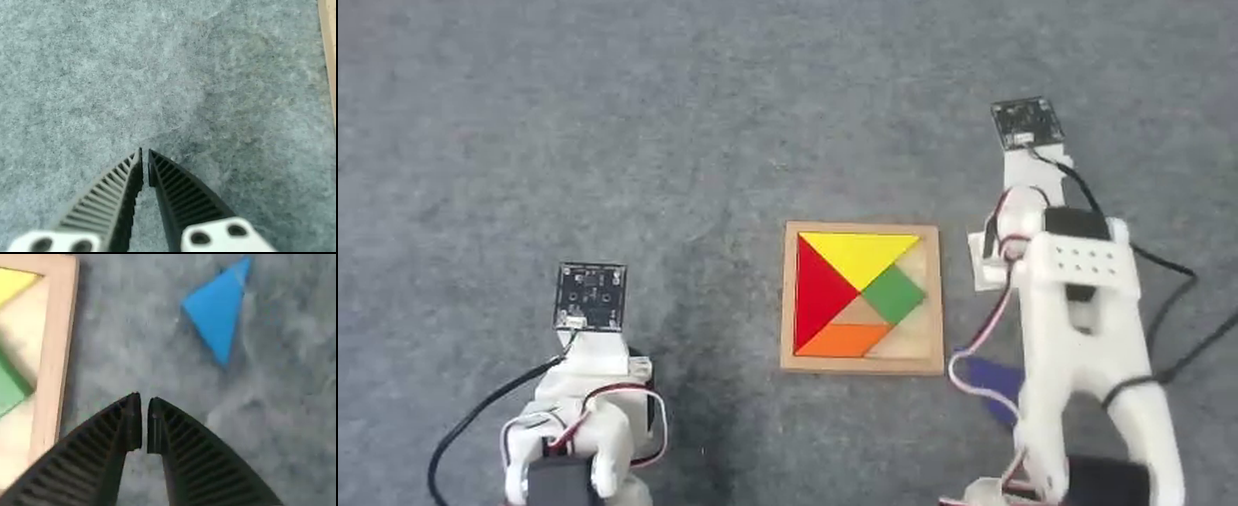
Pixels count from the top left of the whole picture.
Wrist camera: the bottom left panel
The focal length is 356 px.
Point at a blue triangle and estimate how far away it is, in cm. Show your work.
Location: (218, 308)
Endpoints: (183, 299), (239, 312)
Size in the image = sqrt((239 - 183)^2 + (312 - 299)^2) = 57 px
True size: about 2.4 cm
Distance from the camera = focal length * true size / size in the image = 356 * 2.4 / 57 = 15.0 cm
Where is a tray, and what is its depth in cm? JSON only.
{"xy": [58, 342], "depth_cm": 15.6}
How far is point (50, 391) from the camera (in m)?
0.159
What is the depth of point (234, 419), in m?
0.169
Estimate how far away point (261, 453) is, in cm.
17.2
